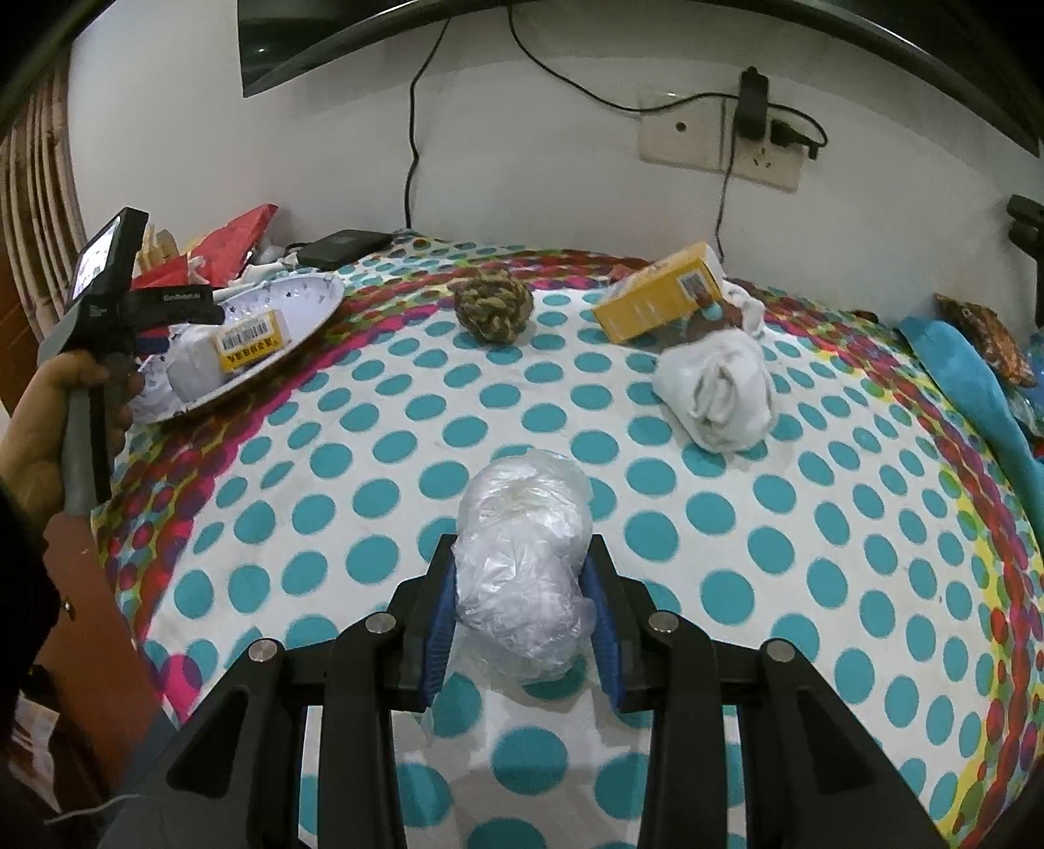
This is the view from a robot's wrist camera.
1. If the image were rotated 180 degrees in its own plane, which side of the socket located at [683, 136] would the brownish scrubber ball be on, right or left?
right
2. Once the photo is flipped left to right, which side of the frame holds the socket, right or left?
left
